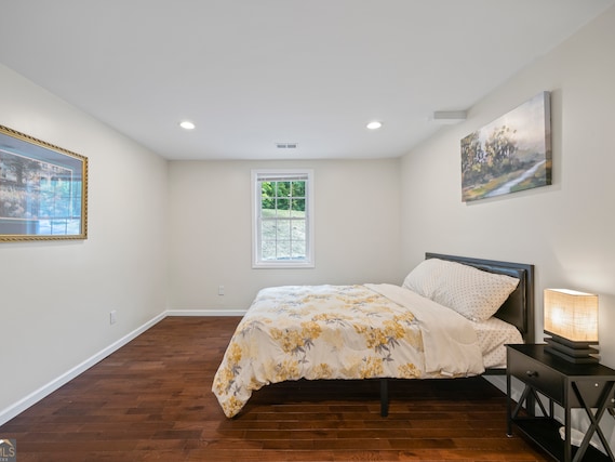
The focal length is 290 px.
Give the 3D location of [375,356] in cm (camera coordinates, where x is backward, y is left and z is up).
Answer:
(-210, -47, -89)

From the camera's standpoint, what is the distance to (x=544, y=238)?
205cm

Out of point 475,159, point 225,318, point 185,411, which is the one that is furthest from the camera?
point 225,318

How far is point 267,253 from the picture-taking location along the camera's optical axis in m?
4.66

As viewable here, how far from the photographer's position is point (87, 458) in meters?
1.63

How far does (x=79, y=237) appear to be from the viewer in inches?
101

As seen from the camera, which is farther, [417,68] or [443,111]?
[443,111]

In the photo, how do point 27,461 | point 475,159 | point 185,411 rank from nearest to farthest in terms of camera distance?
point 27,461 → point 185,411 → point 475,159

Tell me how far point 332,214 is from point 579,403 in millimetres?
3394

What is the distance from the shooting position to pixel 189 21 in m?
1.56

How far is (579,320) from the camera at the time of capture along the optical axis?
1.63 m

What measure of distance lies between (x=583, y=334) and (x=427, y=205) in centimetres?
226

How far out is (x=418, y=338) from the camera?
2.14 meters

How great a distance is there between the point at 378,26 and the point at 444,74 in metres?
0.81

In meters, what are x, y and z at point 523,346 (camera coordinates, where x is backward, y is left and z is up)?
(-1.88, -1.33, -0.71)

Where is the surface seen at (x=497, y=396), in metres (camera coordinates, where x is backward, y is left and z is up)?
(-2.39, -1.49, -1.30)

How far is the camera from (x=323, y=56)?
1918 mm

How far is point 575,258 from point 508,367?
0.77 m

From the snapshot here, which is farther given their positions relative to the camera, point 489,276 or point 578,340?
point 489,276

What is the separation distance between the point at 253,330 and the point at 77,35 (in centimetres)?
213

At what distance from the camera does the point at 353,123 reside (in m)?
3.11

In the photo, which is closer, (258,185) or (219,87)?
(219,87)

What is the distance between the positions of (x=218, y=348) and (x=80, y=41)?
2.92 meters
